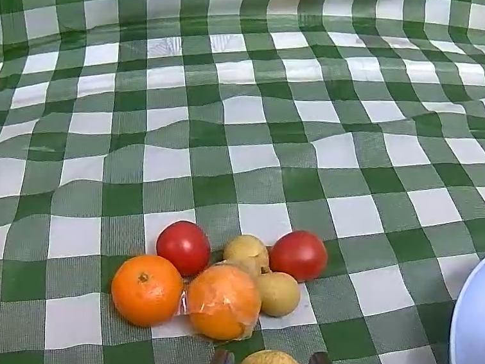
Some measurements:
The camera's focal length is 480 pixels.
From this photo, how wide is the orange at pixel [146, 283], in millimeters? 38 millimeters
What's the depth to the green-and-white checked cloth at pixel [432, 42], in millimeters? 486 millimeters
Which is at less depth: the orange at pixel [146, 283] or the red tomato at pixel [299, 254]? the orange
